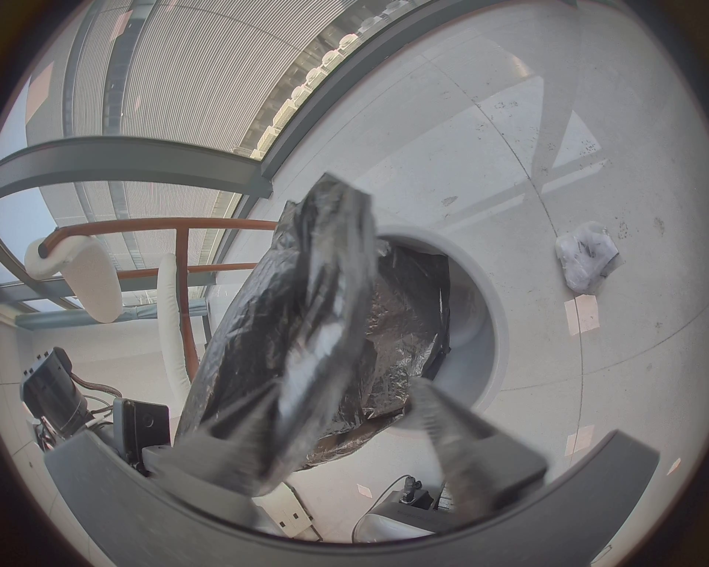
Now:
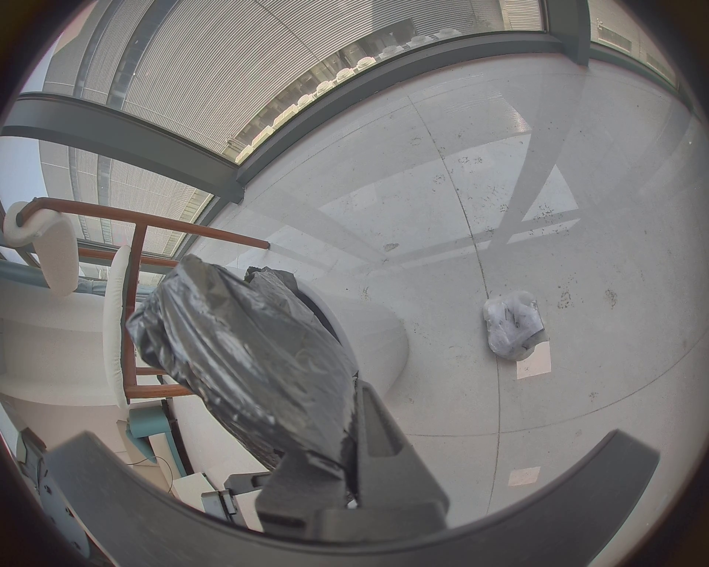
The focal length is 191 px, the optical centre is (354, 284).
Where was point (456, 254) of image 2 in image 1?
[517, 197]
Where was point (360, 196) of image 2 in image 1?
[404, 158]
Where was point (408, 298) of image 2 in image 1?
[478, 249]
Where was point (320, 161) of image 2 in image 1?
[349, 134]
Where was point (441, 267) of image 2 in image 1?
[505, 212]
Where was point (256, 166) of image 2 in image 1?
[278, 158]
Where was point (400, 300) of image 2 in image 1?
[470, 253]
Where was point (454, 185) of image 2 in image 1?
[498, 131]
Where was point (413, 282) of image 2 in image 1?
[480, 232]
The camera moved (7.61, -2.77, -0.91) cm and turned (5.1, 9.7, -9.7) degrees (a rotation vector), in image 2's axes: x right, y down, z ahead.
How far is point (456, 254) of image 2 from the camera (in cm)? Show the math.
In image 1: (517, 197)
Lens distortion: too large to triangulate
Depth ≈ 33.1 cm
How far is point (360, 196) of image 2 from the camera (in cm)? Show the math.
In image 1: (404, 158)
Lens distortion: too large to triangulate
Depth ≈ 44.3 cm
